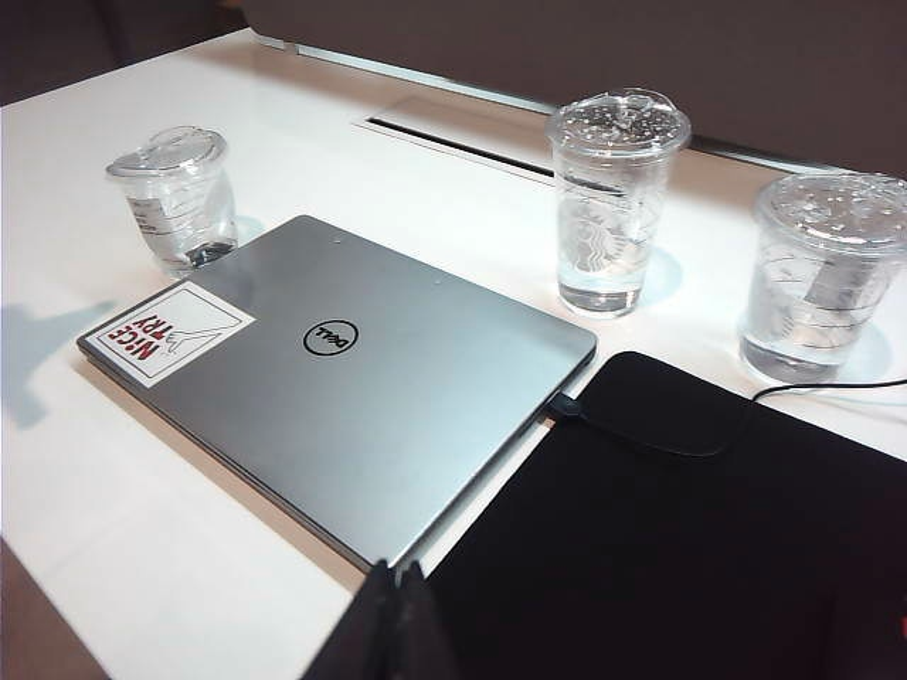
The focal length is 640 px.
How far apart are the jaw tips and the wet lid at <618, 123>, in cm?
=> approximately 40.1cm
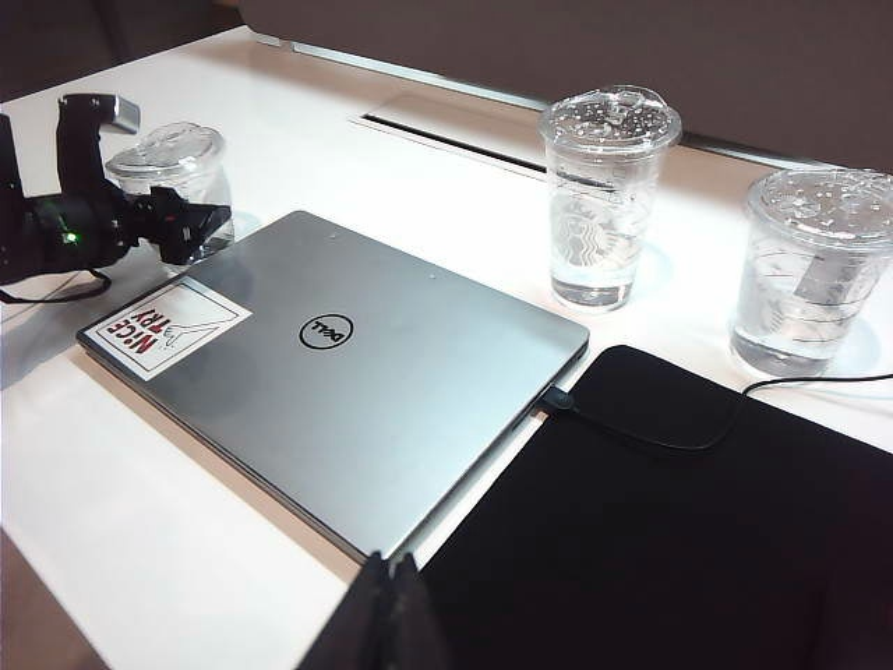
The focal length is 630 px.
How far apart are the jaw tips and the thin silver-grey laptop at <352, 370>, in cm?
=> approximately 34.8cm
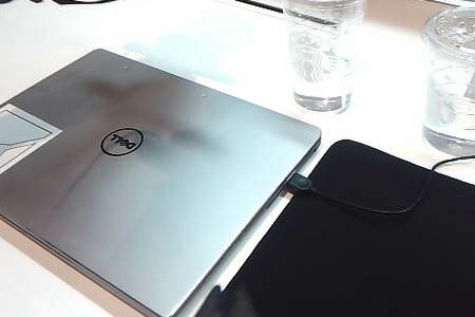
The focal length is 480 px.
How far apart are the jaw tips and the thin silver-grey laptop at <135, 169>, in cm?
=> approximately 36.0cm
